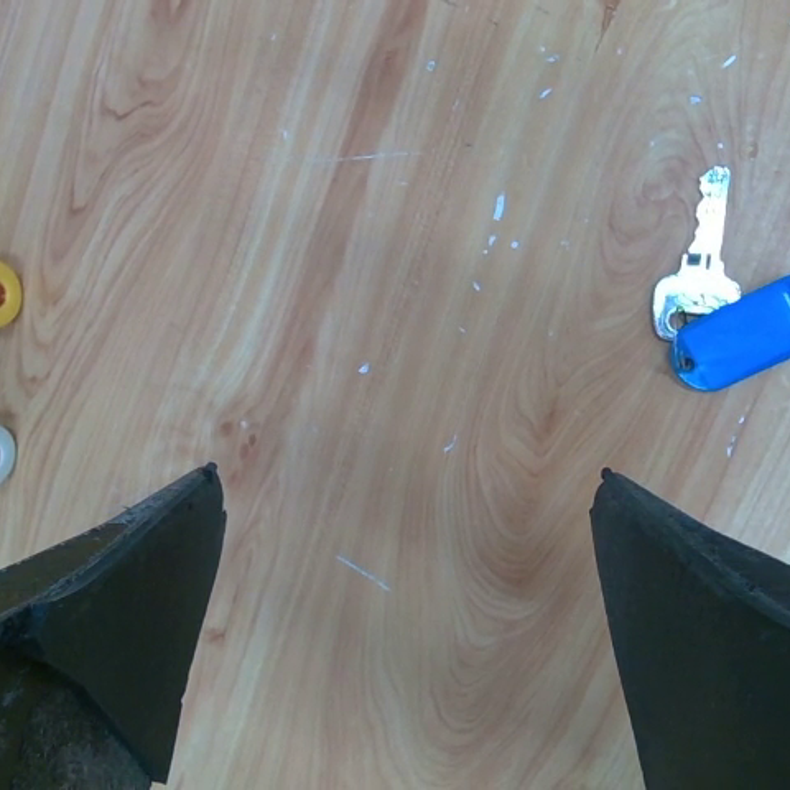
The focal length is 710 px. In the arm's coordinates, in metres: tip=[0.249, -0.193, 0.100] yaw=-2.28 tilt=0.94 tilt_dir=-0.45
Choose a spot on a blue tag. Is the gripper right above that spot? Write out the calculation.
Blue tag: at (767, 328)
Spot straight below the gripper: (499, 456)
Offset right in the picture ≈ 0.080 m
Offset up in the picture ≈ 0.039 m
Picture right, in the arm's axes = (cos(yaw), sin(yaw)) = (cos(-2.28), sin(-2.28)) = (-0.651, -0.759)
Picture up, in the arm's axes = (-sin(yaw), cos(yaw)) = (0.759, -0.651)
Move = offset right × picture right + offset up × picture up = 0.080 × (-0.651, -0.759) + 0.039 × (0.759, -0.651) = (-0.022, -0.086) m
New position = tip + move = (0.249, -0.193) + (-0.022, -0.086) = (0.227, -0.279) m
Distance to move = √((-0.022)² + (-0.086)²) = 0.089 m
Lined up (within 0.02 m)? 0.089 ≥ 0.02, so no
